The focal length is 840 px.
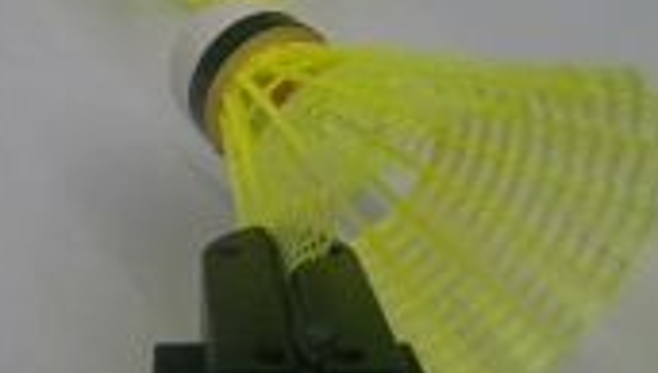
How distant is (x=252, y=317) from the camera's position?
0.09 metres

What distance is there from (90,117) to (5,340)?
58mm

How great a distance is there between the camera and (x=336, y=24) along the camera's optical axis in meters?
0.22

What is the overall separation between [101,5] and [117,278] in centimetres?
8.2

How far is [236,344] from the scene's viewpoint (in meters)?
0.08

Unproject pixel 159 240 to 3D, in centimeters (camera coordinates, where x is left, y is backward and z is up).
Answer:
(3.4, -16.3, -1.1)

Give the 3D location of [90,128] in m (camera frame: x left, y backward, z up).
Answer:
(0.052, -0.178, 0.013)

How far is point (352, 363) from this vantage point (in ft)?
0.26

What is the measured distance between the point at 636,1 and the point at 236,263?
197mm

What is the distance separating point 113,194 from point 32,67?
42 millimetres

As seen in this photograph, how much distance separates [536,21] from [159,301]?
0.14 m

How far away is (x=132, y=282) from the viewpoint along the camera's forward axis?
0.510 feet

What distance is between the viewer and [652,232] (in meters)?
0.20

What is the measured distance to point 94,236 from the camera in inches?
6.30

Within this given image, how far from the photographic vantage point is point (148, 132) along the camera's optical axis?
0.18 m

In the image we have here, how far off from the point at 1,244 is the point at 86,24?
0.07 meters

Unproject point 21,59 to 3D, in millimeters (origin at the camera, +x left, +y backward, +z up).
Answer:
(71, -188, 30)

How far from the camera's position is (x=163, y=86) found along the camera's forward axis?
19.2cm
